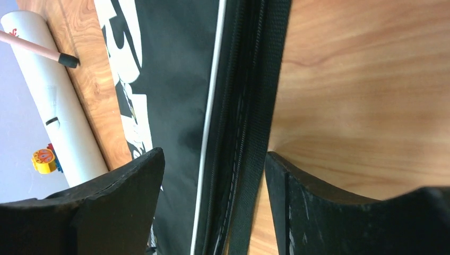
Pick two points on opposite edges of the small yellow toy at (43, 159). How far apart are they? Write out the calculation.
Physical size ≈ 6.5 cm
Opposite edges: (40, 149), (48, 173)
Size in pixels = √((48 − 40)² + (173 − 149)²) = 25 px
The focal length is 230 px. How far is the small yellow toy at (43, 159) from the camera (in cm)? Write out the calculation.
Distance from the camera = focal length × physical size / size in pixels = 230 × 6.5 / 25 = 59.8 cm
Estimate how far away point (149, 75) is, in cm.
17.5
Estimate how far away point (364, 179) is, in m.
0.113
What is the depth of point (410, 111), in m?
0.093
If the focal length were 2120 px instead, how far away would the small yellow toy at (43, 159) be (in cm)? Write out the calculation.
Distance from the camera = focal length × physical size / size in pixels = 2120 × 6.5 / 25 = 551.2 cm
